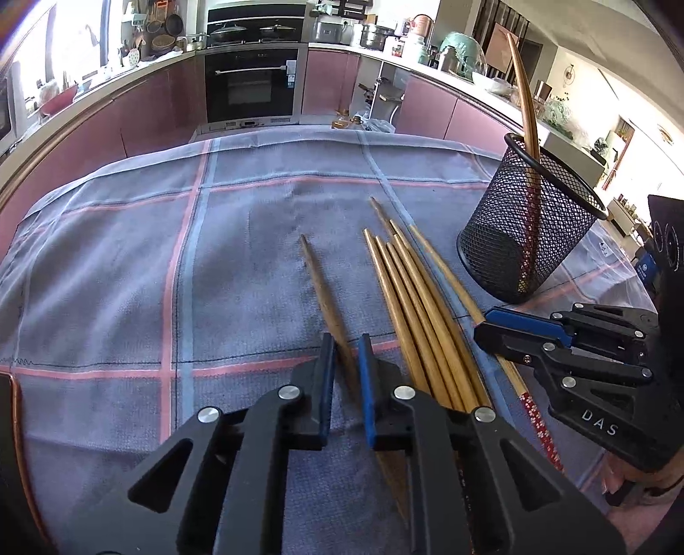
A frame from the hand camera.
0.1m — is the spot at <368, 166> closer than that to the camera?
Answer:
nope
Which lies at the greater depth: the spot at <487, 255> or the spot at <509, 311>?
Answer:
the spot at <487, 255>
Depth reading at the spot at <544, 241>?
Answer:
approx. 0.134m
